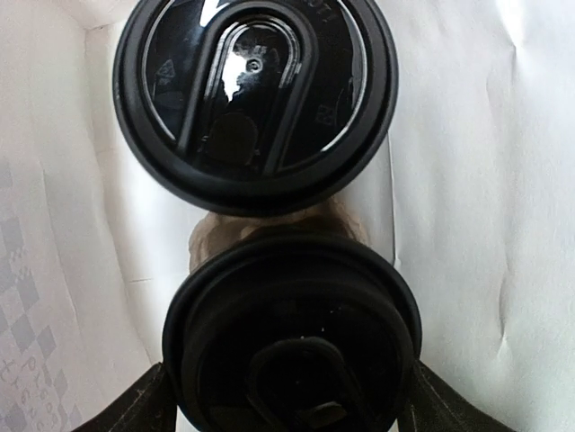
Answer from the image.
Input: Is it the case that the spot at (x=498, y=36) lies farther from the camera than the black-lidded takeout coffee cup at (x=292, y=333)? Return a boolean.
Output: true
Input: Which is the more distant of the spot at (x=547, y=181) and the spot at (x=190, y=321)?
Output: the spot at (x=547, y=181)
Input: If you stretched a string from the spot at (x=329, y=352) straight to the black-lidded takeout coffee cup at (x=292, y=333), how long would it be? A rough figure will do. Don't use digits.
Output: one centimetre
